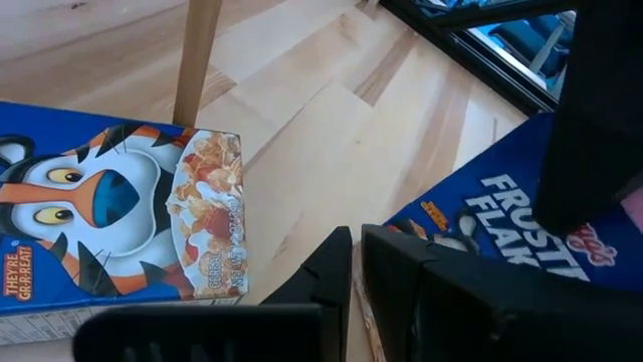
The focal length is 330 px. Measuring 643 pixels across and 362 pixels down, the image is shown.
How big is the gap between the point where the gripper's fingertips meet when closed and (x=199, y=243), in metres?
0.053

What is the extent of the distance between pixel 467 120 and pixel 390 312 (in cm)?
36.2

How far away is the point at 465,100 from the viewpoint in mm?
410

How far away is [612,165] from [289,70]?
0.810ft

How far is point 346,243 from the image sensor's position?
8.6cm

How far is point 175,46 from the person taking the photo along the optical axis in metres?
0.235

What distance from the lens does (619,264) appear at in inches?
3.82

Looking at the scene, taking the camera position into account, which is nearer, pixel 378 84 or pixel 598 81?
pixel 598 81

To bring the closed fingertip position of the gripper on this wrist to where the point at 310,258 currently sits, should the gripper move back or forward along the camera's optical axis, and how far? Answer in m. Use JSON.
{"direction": "back", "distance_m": 0.031}

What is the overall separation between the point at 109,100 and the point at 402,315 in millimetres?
196

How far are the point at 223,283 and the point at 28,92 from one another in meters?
0.152

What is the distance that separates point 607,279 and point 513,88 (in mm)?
413

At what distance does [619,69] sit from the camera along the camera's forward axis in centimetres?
8.7

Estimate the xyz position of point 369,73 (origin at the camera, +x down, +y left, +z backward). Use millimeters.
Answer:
(-118, -48, -347)

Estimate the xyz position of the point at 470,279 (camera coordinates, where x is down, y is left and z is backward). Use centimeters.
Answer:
(1.5, -2.3, -5.1)

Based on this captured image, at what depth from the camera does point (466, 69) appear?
0.457 m

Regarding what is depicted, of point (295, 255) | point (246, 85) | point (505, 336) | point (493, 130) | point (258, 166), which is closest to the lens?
point (505, 336)

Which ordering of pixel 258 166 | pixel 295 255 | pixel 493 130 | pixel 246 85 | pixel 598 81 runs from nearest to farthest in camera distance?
pixel 598 81
pixel 295 255
pixel 258 166
pixel 246 85
pixel 493 130

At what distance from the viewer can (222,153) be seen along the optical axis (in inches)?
5.46

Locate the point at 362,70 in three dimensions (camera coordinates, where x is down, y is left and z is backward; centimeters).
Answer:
(-12.0, -4.0, -34.5)

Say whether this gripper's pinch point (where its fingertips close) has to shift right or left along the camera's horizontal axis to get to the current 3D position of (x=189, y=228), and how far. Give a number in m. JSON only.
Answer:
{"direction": "left", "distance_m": 0.058}

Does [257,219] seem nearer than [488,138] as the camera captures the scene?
Yes

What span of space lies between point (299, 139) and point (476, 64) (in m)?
0.328

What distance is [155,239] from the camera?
0.108 meters

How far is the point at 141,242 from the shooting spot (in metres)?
0.105

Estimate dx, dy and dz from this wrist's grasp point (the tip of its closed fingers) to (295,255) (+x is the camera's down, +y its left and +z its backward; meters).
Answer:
(0.020, 0.026, -0.068)
